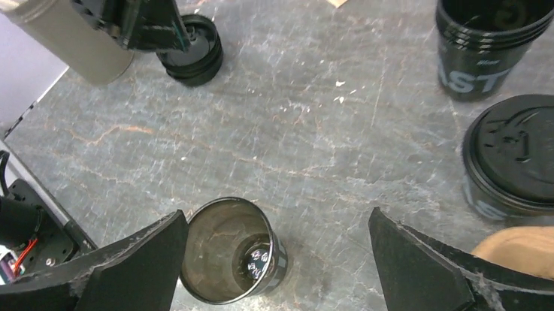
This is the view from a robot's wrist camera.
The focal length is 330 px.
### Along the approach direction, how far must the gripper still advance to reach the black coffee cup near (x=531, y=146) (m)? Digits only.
0.075

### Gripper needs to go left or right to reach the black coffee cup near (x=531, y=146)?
right

